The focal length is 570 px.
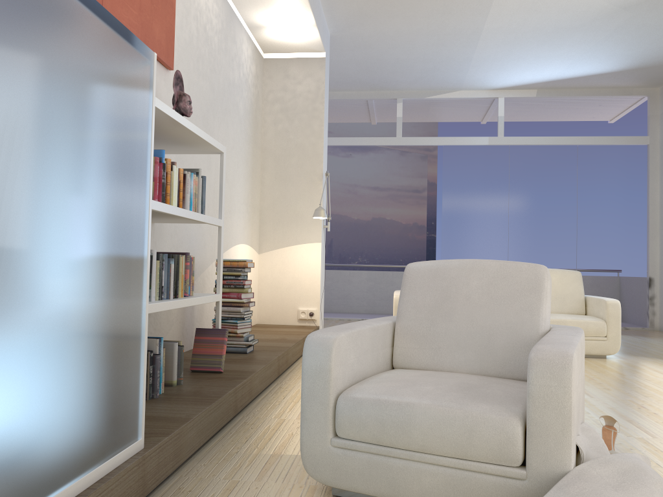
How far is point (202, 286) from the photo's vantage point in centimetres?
462

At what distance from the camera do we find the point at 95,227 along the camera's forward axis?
166cm

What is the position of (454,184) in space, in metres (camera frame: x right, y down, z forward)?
(1.88, -0.98, 8.82)

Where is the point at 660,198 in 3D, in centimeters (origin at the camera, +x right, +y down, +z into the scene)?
(481, -73, 839)

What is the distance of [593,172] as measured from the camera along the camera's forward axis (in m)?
8.60

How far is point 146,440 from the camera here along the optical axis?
6.88ft

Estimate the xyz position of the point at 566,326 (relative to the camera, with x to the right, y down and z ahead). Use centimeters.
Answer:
(101, 33, 245)

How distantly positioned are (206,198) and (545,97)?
6.17m

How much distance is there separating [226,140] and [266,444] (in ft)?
10.6

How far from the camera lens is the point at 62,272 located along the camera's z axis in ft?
4.92

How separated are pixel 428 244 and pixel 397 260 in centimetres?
164

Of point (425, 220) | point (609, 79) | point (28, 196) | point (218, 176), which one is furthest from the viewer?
point (425, 220)

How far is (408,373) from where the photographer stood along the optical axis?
2.33m

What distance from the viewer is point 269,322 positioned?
6.43 metres

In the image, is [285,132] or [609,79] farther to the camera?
[609,79]

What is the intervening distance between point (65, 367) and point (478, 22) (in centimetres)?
611

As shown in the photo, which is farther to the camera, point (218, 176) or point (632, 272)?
point (632, 272)

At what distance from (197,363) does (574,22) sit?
5541mm

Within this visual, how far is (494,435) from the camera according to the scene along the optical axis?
1.76m

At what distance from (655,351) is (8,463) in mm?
6408

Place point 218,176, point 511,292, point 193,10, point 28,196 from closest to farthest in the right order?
1. point 28,196
2. point 511,292
3. point 193,10
4. point 218,176

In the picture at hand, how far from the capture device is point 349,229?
1442 centimetres

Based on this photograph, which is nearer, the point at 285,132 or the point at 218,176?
the point at 218,176
